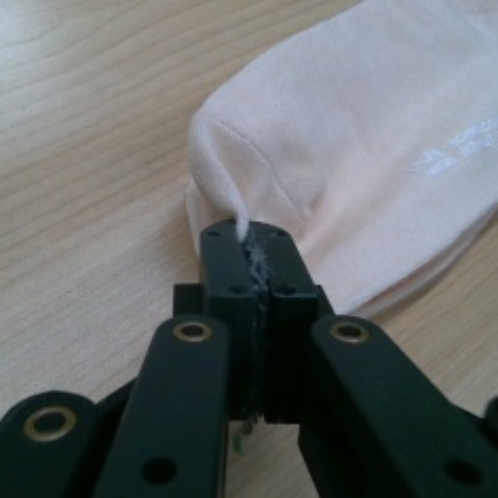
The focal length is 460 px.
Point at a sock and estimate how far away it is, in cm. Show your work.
Position in the image: (368, 140)
Edges: (304, 32), (473, 237)
Size in pixels = sqrt((473 - 304)**2 + (237 - 32)**2) = 266 px
True size ~ 7.7 cm
Distance from the camera = focal length * true size / size in pixels = 460 * 7.7 / 266 = 13.3 cm
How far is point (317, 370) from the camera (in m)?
0.070
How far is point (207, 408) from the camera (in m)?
0.057
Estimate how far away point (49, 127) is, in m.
0.138
